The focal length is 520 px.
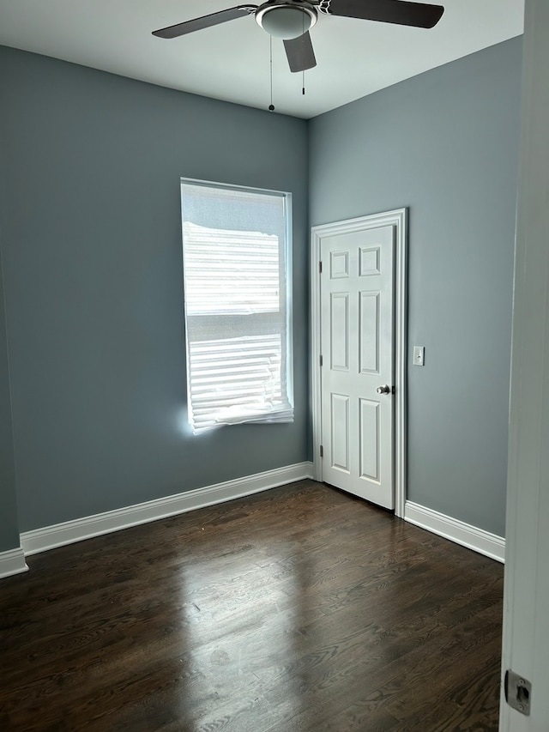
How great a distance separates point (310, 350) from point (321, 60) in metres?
2.13

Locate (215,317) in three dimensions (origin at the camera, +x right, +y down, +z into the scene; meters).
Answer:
(-0.44, -0.36, 3.89)

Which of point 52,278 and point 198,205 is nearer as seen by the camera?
point 52,278

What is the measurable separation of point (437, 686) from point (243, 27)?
3228 millimetres

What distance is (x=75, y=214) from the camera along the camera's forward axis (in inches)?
128

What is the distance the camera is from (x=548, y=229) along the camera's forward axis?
1.91ft

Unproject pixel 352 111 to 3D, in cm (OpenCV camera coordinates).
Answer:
(57, -188, 388)

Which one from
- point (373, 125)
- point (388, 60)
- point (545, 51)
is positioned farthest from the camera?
point (373, 125)

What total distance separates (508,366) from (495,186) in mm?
1030

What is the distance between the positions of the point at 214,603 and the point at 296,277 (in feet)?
8.46

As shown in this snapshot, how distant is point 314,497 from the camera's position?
4121 millimetres

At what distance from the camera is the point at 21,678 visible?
2.19m

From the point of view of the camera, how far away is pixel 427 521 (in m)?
3.54

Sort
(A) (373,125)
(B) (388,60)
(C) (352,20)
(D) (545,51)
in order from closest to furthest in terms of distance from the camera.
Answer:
1. (D) (545,51)
2. (C) (352,20)
3. (B) (388,60)
4. (A) (373,125)

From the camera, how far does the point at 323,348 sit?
4.29 metres

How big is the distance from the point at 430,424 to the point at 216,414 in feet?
5.06

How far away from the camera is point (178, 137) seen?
364 centimetres

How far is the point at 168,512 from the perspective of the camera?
3.80 metres

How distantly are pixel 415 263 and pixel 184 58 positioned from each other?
1.90 m

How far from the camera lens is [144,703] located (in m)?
2.04

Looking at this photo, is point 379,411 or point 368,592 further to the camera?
point 379,411

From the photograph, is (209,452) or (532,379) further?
(209,452)

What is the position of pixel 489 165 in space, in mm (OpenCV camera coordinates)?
(1241, -1159, 3031)
